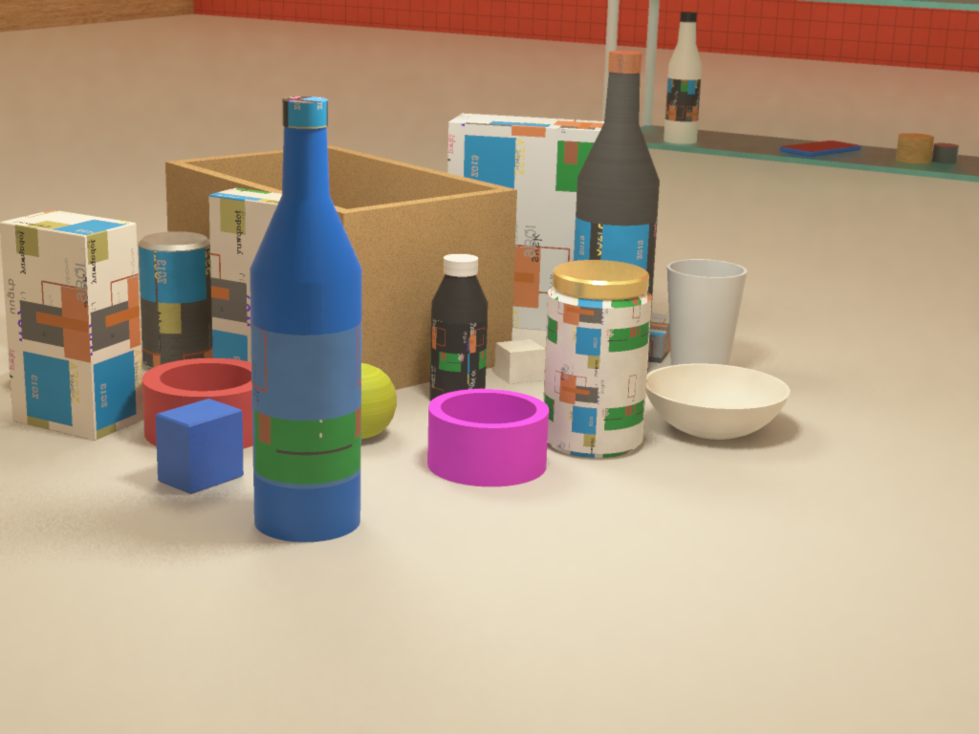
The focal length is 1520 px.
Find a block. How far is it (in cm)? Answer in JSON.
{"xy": [519, 361], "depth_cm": 141.2}
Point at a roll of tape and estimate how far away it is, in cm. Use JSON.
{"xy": [486, 442], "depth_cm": 115.8}
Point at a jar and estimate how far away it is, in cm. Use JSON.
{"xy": [597, 357], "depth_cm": 120.4}
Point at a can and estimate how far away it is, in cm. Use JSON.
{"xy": [175, 297], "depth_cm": 138.8}
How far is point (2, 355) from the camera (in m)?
1.453
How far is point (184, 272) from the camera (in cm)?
138.4
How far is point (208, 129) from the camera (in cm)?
282.1
